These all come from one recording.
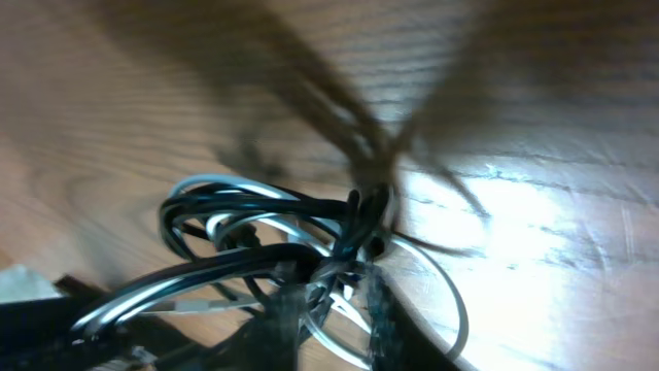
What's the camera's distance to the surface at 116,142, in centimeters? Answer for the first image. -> 20.8
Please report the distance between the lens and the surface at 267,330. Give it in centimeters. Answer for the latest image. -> 6.5
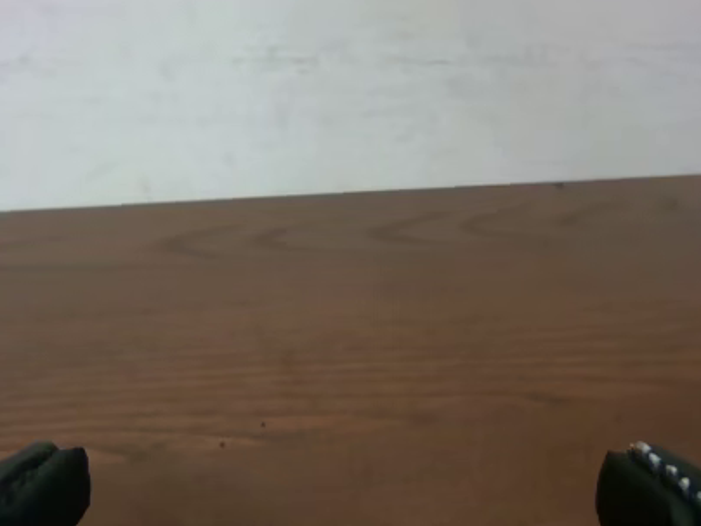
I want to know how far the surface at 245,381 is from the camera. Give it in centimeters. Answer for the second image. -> 35.7
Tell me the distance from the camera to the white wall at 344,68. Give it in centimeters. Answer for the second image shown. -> 55.5
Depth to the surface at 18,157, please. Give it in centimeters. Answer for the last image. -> 52.9
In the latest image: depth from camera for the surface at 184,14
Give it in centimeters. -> 50.3
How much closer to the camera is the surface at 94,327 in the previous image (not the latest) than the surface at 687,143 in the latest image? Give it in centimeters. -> 59.7
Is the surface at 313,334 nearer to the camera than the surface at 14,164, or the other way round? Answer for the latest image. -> surface at 313,334
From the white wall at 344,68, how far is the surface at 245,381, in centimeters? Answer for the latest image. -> 33.6
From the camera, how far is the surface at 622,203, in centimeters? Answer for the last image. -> 62.7
